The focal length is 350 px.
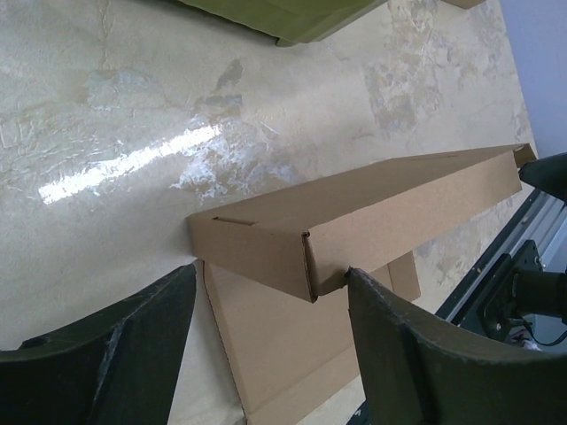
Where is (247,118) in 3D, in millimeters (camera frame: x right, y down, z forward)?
(-34, -79, 280)

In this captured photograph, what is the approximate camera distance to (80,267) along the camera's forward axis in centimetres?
20.8

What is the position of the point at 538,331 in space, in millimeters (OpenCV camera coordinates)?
(400, 187, 549)

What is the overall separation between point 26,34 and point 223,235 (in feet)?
0.536

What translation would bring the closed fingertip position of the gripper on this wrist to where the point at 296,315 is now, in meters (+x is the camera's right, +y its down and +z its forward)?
(0.014, 0.062, 0.150)

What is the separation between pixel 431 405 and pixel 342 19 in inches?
10.04

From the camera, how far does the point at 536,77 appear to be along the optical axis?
0.600m

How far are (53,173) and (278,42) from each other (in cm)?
20.0

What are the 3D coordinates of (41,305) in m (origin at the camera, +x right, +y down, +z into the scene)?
(-0.143, 0.052, 0.197)

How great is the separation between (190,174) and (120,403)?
189 mm

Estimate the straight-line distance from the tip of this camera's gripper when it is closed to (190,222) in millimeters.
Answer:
115

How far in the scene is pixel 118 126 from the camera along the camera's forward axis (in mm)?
224

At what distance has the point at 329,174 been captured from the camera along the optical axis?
1.077 feet

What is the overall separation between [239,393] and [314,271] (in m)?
0.175

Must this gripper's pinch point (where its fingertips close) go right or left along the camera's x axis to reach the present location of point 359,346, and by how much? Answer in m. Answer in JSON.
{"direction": "right", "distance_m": 0.033}

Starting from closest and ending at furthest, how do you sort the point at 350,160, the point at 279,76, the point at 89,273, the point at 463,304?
the point at 89,273 → the point at 279,76 → the point at 350,160 → the point at 463,304

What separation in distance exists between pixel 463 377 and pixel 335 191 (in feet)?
0.578

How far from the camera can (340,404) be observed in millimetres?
324

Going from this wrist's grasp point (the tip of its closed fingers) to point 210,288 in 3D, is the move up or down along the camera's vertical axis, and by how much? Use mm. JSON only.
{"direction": "down", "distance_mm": 30}

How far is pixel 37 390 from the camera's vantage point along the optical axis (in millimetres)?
53

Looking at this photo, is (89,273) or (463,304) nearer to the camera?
(89,273)

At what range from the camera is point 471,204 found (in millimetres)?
209

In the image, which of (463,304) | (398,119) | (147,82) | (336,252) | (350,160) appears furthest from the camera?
(463,304)

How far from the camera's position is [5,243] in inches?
7.44

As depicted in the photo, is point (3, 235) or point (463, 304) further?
point (463, 304)

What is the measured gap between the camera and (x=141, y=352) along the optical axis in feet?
0.299
